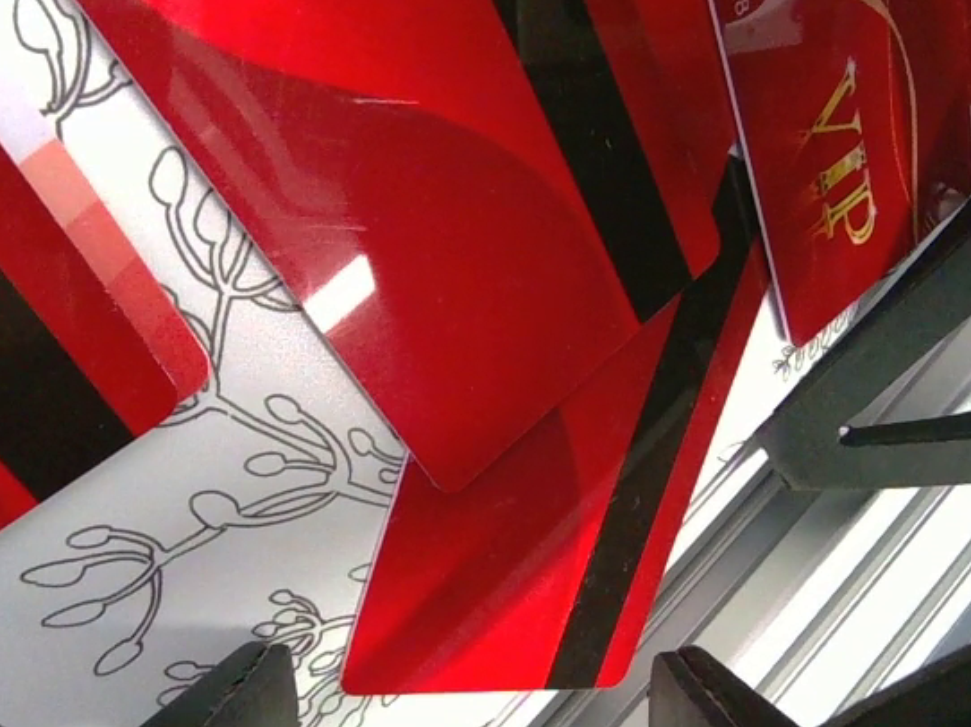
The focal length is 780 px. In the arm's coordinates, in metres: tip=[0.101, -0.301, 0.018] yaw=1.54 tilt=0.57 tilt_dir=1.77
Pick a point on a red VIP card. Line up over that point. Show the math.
Red VIP card: pixel (423, 126)
Spot straight below the gripper: (424, 632)
Gap right in the picture ≈ 0.001 m
Gap up in the picture ≈ 0.065 m
Picture right, in the arm's axes = (cos(yaw), sin(yaw)) = (cos(1.54), sin(1.54)) = (0.031, 1.000)
Picture up, in the arm's axes = (-sin(yaw), cos(yaw)) = (-1.000, 0.031)
Move = gap right * picture right + gap up * picture up = 0.001 * (0.031, 1.000) + 0.065 * (-1.000, 0.031) = (-0.065, 0.003) m
Goal = tip + move = (0.101, -0.301) + (-0.065, 0.003) = (0.036, -0.298) m
Distance to move = sqrt((-0.065)^2 + 0.003^2) = 0.065 m
Already lined up (within 0.02 m)? 0.065 >= 0.02, so no
